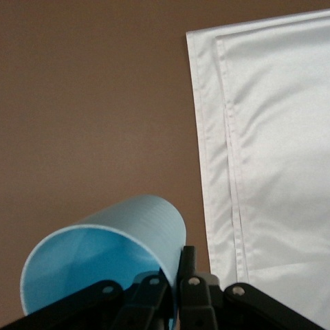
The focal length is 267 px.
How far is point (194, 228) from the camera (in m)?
0.419
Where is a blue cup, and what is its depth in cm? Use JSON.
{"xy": [112, 261], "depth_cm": 19.1}
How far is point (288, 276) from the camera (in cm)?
41.0
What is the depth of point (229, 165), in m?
0.406
